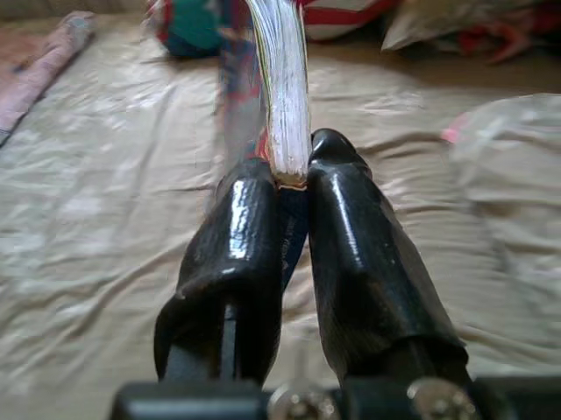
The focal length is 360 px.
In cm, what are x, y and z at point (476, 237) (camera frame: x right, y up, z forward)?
(28.7, -4.3, 49.8)

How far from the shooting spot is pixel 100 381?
16.01 inches

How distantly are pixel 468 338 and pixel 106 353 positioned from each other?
1.425 ft

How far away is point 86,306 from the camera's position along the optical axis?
47.3cm

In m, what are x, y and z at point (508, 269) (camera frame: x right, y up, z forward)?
(0.304, -0.081, 0.452)

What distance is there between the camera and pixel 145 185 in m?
0.634

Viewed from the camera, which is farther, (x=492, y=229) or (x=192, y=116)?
(x=192, y=116)

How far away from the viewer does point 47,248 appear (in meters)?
0.549

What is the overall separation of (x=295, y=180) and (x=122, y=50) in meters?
1.153

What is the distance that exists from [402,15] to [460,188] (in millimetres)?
455

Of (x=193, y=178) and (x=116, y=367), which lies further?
(x=193, y=178)

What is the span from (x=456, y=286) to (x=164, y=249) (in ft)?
1.361

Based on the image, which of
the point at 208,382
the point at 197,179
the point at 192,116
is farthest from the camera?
the point at 192,116

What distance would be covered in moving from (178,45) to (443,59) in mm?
680

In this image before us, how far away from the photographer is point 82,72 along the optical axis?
950 mm

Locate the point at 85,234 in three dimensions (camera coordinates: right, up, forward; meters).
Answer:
(-0.312, -0.043, 0.564)

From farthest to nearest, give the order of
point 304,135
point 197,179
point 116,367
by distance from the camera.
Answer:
point 197,179
point 116,367
point 304,135

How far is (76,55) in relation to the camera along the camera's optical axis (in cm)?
101.6

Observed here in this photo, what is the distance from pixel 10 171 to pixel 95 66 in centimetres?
42.8

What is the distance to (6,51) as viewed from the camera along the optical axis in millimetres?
1011

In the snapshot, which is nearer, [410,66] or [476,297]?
[476,297]

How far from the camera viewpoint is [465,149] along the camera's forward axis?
550 mm

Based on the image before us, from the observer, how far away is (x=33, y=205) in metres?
0.618
